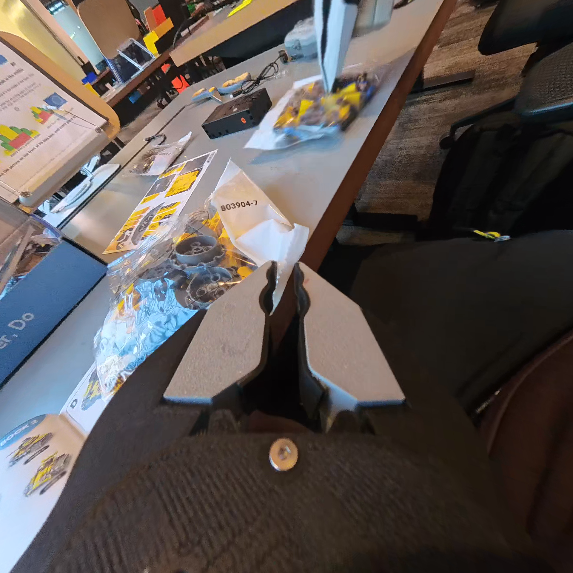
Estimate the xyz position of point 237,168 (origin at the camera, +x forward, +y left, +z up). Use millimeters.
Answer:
(231, 47, 114)

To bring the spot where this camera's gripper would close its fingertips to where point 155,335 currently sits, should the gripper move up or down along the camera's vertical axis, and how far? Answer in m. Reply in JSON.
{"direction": "down", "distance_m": 0.046}

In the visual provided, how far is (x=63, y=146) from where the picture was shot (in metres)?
0.473

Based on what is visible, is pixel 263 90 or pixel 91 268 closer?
pixel 91 268

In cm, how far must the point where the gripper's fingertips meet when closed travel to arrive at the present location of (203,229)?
7.9

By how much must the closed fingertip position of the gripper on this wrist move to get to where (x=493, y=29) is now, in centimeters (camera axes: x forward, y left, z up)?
(50.5, -56.5, 68.7)

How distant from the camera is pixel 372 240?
102.5cm

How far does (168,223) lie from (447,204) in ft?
2.228

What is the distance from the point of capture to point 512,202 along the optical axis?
0.513 m

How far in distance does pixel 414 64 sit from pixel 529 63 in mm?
949

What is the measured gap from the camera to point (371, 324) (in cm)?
8.8

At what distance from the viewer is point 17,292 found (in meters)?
0.245

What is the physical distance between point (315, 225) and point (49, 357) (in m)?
0.304

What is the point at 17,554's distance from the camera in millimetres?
117

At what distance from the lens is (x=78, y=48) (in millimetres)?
4676

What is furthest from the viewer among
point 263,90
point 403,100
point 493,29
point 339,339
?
point 493,29

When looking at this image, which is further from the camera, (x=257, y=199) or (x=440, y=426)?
(x=257, y=199)

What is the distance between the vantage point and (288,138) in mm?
272

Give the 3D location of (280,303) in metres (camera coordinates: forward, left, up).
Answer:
(0.168, 0.004, -0.012)

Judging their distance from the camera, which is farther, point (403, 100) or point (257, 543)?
point (403, 100)

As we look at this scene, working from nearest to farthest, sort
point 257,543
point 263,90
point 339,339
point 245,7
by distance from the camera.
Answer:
point 257,543
point 339,339
point 263,90
point 245,7

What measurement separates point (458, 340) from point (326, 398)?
0.545 feet

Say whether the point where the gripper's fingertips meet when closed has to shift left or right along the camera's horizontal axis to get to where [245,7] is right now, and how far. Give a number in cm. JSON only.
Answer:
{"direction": "left", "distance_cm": 9.2}

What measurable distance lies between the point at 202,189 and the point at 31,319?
0.240 metres

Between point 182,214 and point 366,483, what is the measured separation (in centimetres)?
32.2

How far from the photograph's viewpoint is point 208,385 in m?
0.067

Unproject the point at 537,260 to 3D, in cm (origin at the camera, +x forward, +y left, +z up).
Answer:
(17.7, -18.5, 1.9)
